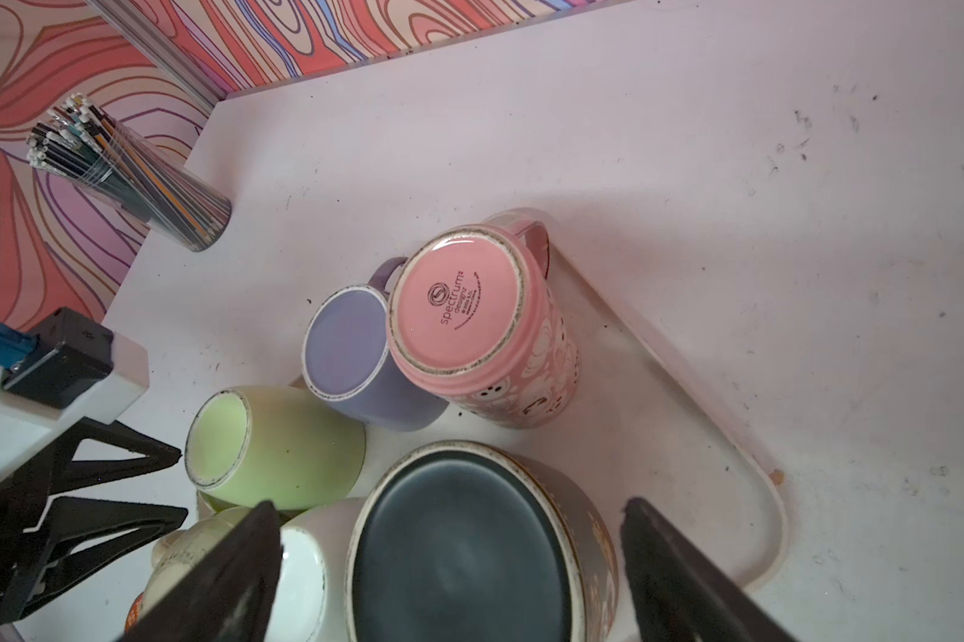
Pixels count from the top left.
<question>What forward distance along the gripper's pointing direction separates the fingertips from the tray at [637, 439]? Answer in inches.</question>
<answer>4.6</answer>
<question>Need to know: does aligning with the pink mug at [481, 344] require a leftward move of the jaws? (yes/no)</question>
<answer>No</answer>
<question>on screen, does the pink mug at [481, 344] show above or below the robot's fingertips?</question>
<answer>Above</answer>
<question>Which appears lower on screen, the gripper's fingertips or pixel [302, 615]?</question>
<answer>Pixel [302, 615]</answer>
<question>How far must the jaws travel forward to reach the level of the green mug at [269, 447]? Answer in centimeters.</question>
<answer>12.5</answer>
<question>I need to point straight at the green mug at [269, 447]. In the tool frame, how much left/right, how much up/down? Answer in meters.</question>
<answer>left: 0.107 and down: 0.108</answer>
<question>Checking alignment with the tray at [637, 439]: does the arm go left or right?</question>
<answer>right</answer>
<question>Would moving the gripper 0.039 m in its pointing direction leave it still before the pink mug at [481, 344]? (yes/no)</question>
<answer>Yes</answer>
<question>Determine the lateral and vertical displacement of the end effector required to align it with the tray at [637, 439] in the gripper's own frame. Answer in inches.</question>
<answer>right: 4.7 and down: 3.8</answer>
